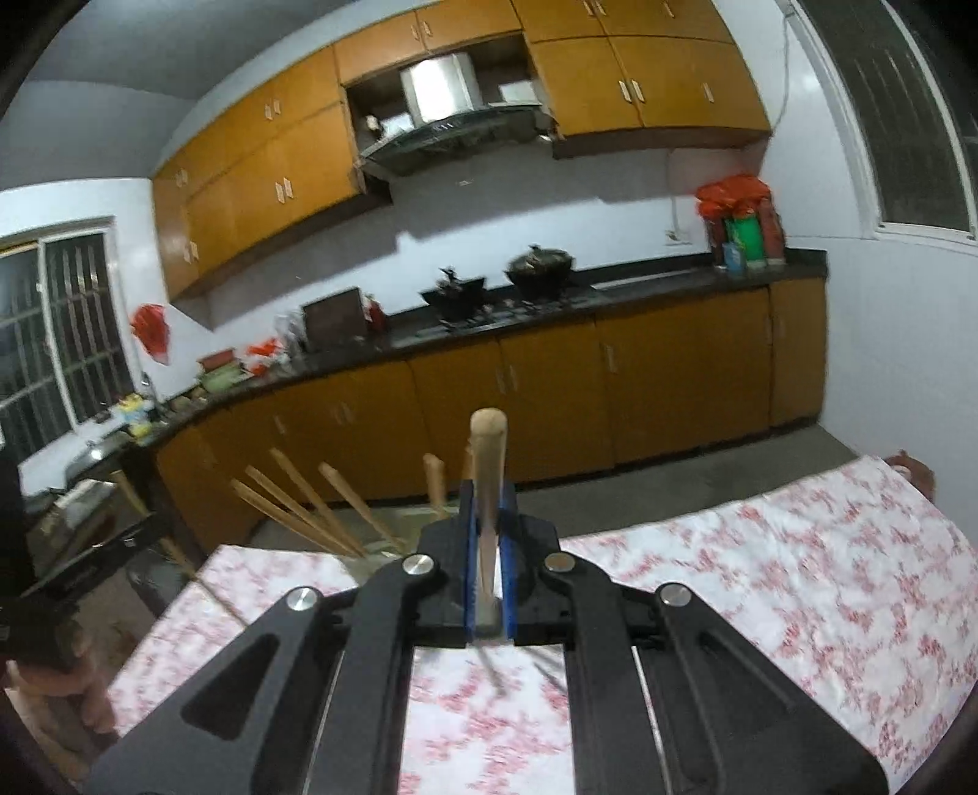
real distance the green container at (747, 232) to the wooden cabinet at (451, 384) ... 163.9 centimeters.
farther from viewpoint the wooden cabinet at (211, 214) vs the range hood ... The wooden cabinet.
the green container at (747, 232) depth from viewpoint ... 140.5 centimeters.
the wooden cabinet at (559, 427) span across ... 39.6 centimeters.
